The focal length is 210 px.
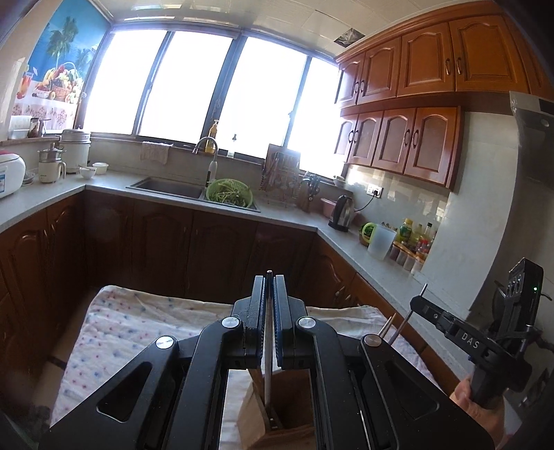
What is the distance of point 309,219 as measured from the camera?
1391 mm

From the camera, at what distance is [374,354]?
0.058 metres

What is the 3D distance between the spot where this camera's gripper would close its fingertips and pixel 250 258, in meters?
1.137

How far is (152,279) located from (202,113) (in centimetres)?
134.9

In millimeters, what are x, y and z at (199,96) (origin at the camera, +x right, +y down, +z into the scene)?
(-563, -1112, 1505)

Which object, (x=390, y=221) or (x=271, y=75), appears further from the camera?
(x=271, y=75)

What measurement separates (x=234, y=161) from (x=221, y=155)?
0.381 feet

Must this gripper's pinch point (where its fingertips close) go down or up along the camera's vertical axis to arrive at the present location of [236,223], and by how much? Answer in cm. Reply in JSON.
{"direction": "up", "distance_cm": 5.6}

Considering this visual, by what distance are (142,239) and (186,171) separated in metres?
0.654

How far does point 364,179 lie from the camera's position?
169.8cm

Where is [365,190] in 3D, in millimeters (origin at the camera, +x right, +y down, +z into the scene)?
(841, -310, 1669)

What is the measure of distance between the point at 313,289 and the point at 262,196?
0.773 meters

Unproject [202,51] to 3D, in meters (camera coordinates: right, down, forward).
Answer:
(-0.565, -1.557, 1.346)

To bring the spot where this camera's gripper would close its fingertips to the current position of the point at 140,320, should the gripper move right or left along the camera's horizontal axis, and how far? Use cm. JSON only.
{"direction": "left", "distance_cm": 25.9}

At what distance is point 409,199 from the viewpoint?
46.82 inches

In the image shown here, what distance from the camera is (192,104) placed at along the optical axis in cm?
151.6

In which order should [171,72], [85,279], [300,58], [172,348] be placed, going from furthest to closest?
[300,58] > [171,72] > [85,279] > [172,348]

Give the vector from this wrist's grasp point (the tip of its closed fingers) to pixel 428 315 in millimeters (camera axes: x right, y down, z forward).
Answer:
(170, 58, 31)

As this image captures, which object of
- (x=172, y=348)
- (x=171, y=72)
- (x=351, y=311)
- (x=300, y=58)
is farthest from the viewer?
(x=300, y=58)

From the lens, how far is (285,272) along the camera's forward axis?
1330 mm

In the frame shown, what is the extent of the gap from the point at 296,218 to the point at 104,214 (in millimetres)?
1172

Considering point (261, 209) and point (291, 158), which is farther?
point (291, 158)

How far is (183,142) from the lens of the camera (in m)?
1.567

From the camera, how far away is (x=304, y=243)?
128.1 centimetres

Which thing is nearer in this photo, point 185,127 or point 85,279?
point 85,279

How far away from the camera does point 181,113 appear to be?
1.524 metres

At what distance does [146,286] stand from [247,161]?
1152 millimetres
